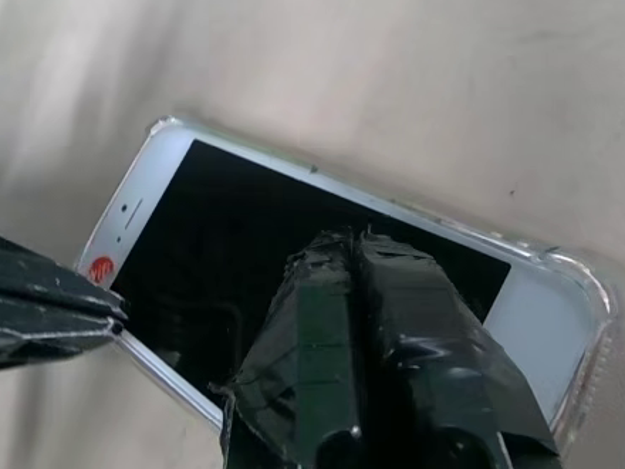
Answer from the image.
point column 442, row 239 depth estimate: 11.2 centimetres
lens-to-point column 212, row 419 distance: 12.1 centimetres
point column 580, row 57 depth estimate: 10.8 centimetres
